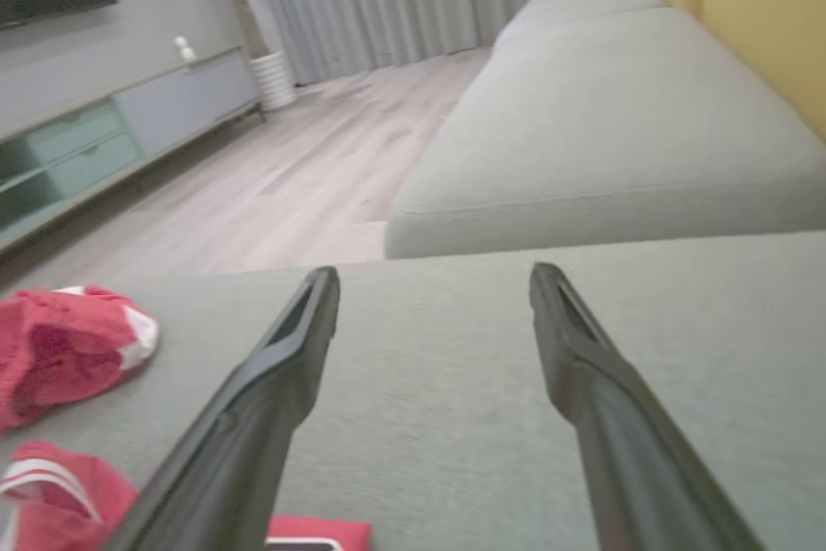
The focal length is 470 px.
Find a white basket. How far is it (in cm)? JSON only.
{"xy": [271, 67], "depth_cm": 327.3}
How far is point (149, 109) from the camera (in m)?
2.306
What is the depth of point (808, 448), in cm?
20.8
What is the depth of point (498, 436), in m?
0.253
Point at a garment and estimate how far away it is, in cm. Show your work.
Location: (53, 345)
Endpoints: (16, 295), (62, 402)
Apparent span = sqrt((62 - 16)^2 + (402 - 295)^2) = 116 px
True span ≈ 9.5 cm
Depth = focal length * true span / apparent span = 470 * 9.5 / 116 = 38.5 cm
